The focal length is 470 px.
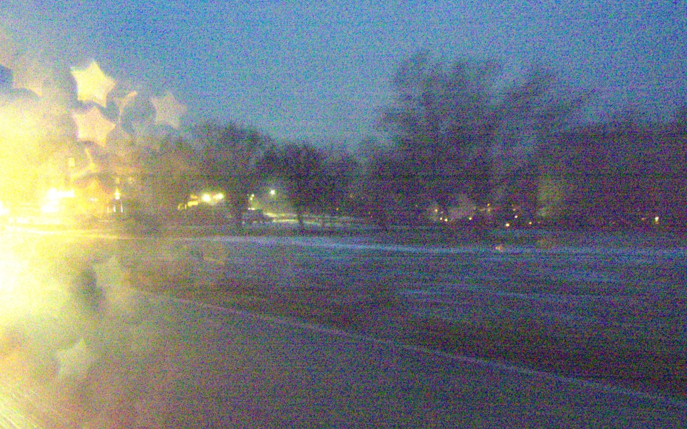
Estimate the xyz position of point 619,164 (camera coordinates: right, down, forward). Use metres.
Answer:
(37.10, -6.62, 66.20)

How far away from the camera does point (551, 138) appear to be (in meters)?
22.6

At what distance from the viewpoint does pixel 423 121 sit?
20.5 meters

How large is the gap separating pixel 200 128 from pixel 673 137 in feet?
218

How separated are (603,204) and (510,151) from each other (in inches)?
2008

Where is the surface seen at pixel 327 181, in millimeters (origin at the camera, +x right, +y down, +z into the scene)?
(-1175, -2164, 31584)

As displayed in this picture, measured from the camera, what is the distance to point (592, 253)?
14.5 meters

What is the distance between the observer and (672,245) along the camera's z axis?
1726 cm

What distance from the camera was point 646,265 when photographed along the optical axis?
11611 millimetres

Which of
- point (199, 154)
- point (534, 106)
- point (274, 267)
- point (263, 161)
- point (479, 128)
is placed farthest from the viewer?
point (199, 154)

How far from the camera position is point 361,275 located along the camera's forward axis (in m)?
9.80

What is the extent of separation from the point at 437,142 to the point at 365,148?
172 inches

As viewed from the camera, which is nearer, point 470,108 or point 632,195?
point 470,108

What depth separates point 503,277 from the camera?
954cm

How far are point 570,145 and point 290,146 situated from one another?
86.1 feet

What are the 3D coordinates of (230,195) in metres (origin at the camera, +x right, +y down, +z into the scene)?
(-8.56, -1.44, 34.71)

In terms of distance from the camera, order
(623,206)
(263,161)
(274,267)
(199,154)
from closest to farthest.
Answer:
(274,267) → (263,161) → (199,154) → (623,206)

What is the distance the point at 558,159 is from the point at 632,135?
5260 centimetres

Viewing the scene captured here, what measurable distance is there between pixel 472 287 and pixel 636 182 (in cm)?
6727

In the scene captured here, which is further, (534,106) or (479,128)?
(534,106)

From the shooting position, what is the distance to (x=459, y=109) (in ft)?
78.0

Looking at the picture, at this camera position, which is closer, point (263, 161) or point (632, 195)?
point (263, 161)

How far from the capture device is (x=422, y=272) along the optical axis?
10951 millimetres
